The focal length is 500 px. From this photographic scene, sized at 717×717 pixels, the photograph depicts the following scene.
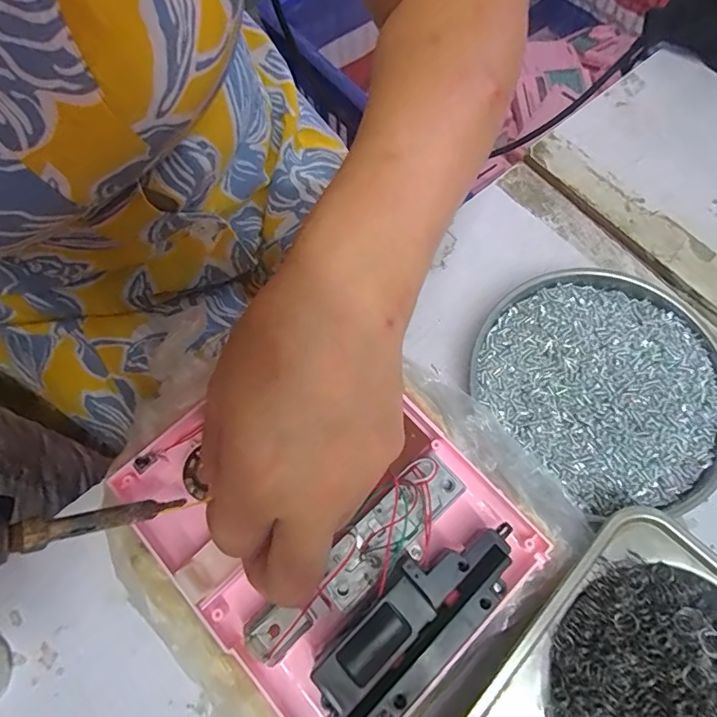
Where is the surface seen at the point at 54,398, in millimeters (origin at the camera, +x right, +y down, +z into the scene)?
(-243, 32, 408)

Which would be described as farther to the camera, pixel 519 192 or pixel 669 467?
pixel 519 192

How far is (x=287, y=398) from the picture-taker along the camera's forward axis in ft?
0.571

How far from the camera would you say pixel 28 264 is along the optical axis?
1.054 ft

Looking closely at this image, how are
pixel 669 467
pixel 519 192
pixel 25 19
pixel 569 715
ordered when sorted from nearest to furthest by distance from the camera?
pixel 25 19 → pixel 569 715 → pixel 669 467 → pixel 519 192

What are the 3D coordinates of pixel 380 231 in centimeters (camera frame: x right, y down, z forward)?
(0.9, -5.0, 19.5)

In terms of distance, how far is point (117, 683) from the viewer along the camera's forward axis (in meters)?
0.252

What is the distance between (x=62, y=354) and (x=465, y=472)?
32.0cm

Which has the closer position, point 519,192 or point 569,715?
point 569,715

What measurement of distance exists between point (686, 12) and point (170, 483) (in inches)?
17.82

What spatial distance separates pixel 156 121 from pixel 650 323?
279 mm

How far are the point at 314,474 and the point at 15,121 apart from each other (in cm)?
18.0

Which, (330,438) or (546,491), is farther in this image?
(546,491)

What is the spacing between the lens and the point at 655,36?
0.355 metres

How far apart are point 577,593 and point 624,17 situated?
52.60 inches

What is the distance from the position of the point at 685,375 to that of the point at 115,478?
0.293 m

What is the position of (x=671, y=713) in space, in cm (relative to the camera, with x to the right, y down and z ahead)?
(12.0, 13.6, 19.3)

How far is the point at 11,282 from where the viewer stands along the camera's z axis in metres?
0.339

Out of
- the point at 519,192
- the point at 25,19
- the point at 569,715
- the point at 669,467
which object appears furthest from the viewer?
the point at 519,192

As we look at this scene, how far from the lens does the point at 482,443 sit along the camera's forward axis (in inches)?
9.89

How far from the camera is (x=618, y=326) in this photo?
10.81 inches

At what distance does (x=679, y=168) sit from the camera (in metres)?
0.326

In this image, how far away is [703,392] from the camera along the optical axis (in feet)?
0.857
